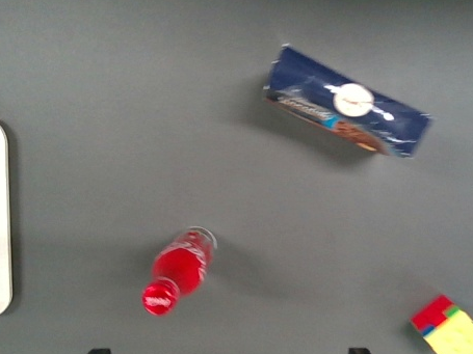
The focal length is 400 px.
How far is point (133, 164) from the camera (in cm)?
50.5
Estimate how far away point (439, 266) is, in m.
0.521
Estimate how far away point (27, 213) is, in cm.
51.8
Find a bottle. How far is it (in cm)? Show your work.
Pixel: (180, 265)
Endpoints: (160, 253), (196, 289)
Size in pixels = sqrt((196 - 160)**2 + (289 - 253)**2) = 51 px
True size ~ 5.3 cm
Distance = focal length * true size / size in pixels = 400 * 5.3 / 51 = 41.6 cm
